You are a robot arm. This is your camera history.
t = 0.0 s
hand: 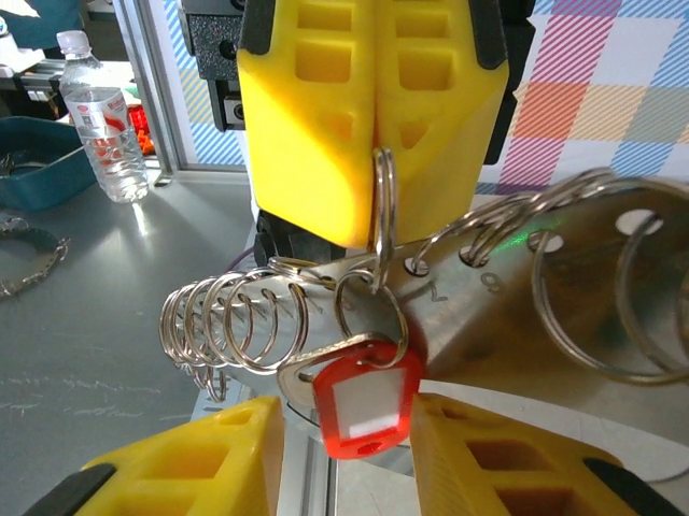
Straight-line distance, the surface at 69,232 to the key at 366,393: 620mm.
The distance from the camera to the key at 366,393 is 95mm.
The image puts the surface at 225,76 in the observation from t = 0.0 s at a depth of 133mm.
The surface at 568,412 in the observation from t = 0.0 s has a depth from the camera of 401mm.
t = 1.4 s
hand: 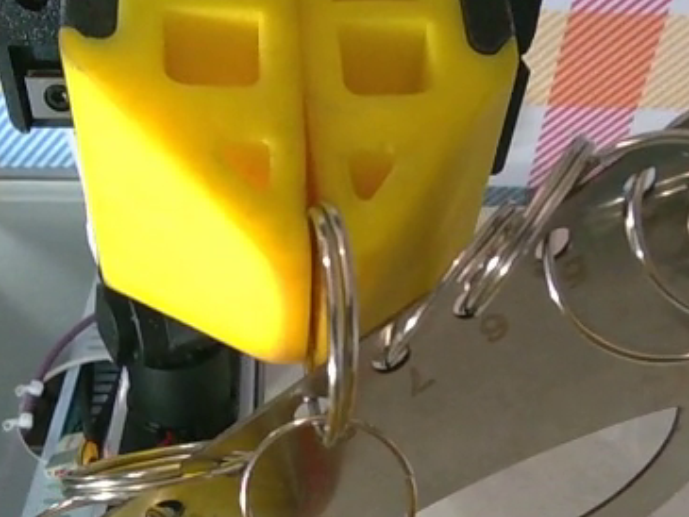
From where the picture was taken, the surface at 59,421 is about 462mm away.
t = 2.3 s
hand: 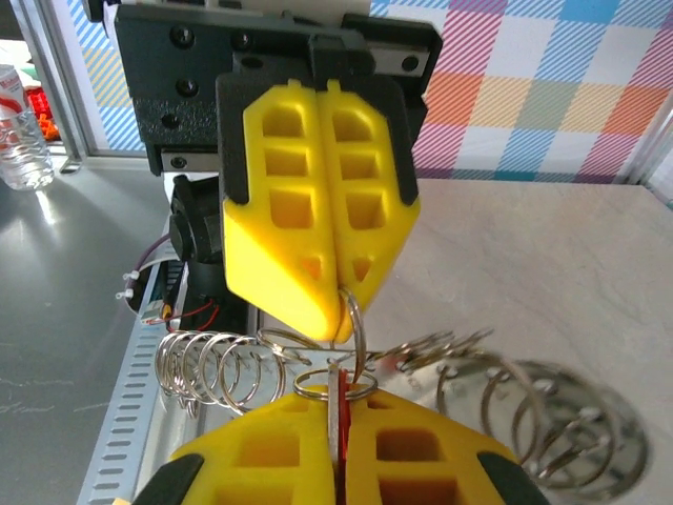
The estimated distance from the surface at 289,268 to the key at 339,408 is 32mm.
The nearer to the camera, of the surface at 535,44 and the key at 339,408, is the key at 339,408.
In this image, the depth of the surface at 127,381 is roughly 388mm.
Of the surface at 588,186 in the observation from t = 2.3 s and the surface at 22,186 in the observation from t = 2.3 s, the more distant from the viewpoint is the surface at 588,186 in the observation from t = 2.3 s.
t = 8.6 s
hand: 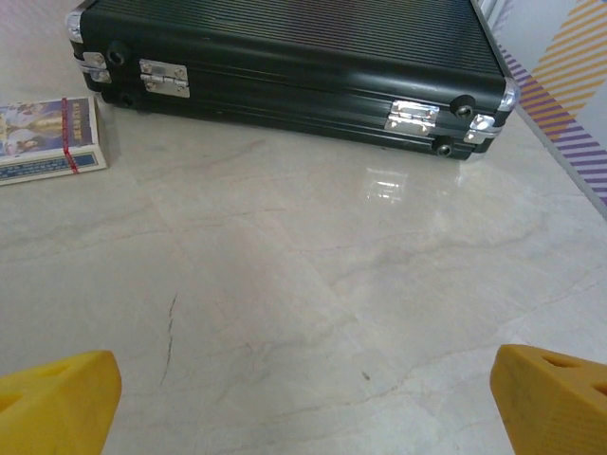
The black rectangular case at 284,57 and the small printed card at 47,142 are 155mm apart.
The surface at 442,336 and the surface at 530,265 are 86mm apart.
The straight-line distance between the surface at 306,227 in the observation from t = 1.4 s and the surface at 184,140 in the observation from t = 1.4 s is 15mm.
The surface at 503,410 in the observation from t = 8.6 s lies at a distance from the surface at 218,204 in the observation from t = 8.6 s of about 185mm.
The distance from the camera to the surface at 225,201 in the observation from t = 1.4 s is 70mm.
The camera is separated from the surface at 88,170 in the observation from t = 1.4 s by 83mm.
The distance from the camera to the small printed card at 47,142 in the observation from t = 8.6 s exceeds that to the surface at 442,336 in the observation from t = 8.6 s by 31mm.
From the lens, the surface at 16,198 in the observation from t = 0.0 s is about 589mm away.
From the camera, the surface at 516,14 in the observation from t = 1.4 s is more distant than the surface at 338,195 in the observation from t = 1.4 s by 69mm.
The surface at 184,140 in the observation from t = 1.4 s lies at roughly 73mm from the camera.
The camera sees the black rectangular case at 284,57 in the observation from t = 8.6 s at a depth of 237mm.
